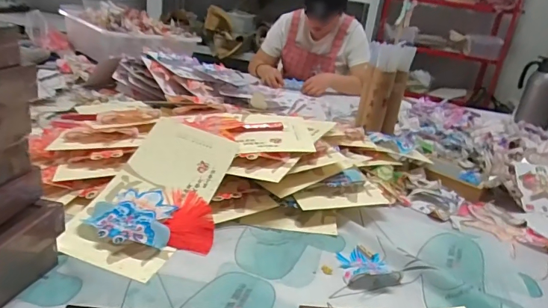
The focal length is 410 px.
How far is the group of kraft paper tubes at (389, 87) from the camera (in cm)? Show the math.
Opposite edges: (394, 44), (377, 132)
Real size ≈ 24.0 cm
Size in the image = √((394 − 377)² + (132 − 44)²) = 90 px
Distance from the camera = focal length × real size ÷ size in the image = 410 × 24.0 ÷ 90 = 109.3 cm
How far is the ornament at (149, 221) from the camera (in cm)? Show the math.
Opposite edges: (84, 220), (214, 234)
Real size ≈ 20.9 cm
Size in the image = √((214 − 84)² + (234 − 220)²) = 131 px
Distance from the camera = focal length × real size ÷ size in the image = 410 × 20.9 ÷ 131 = 65.4 cm
